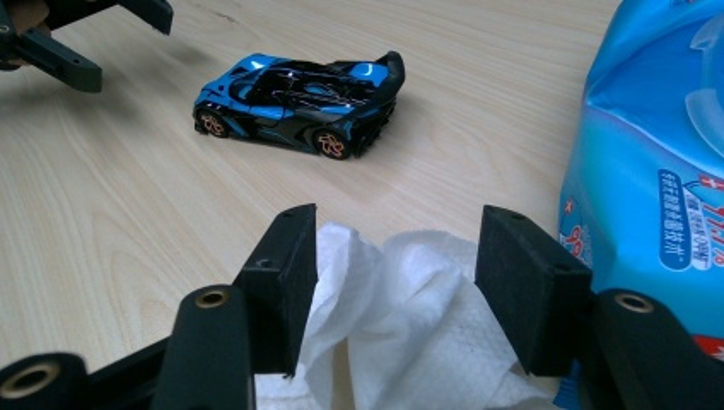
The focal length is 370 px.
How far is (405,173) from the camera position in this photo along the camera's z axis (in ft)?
0.68

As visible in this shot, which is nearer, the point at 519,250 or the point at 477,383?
the point at 519,250

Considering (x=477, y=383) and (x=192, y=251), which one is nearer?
(x=477, y=383)

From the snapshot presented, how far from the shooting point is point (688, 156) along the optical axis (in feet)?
0.37

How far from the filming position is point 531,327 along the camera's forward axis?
0.07 m

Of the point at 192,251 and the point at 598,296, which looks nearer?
the point at 598,296

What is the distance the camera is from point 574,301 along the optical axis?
69mm

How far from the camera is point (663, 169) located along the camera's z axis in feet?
0.37

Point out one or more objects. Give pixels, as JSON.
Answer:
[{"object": "crumpled white wipe", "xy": [402, 333]}]

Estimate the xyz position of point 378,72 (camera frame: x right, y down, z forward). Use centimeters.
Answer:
(1.0, -7.8, 22.0)

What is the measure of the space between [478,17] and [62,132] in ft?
1.14

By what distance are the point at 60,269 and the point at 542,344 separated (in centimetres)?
23.4

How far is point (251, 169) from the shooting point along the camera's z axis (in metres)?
0.23

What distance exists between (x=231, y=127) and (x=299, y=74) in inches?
2.21

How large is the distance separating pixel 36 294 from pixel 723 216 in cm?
28.2

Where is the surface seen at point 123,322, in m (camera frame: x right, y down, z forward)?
(-0.111, 0.055, 0.172)

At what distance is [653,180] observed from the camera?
111mm

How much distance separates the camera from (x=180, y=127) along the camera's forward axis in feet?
0.88
